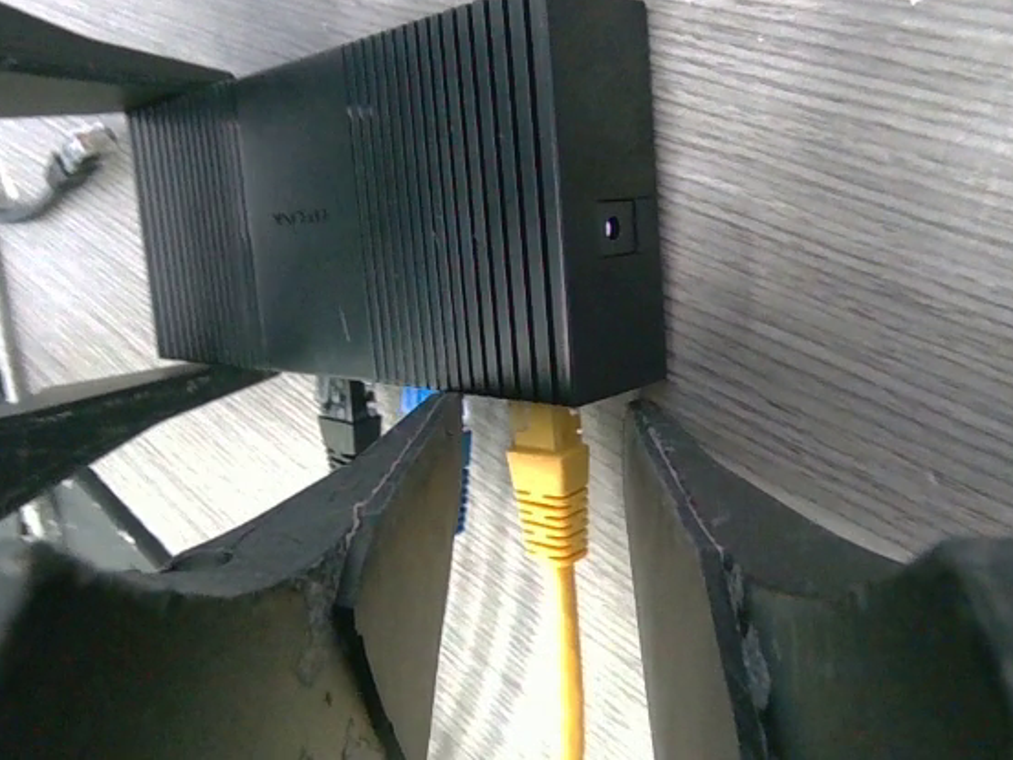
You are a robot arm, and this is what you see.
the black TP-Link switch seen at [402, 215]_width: 0.062 m
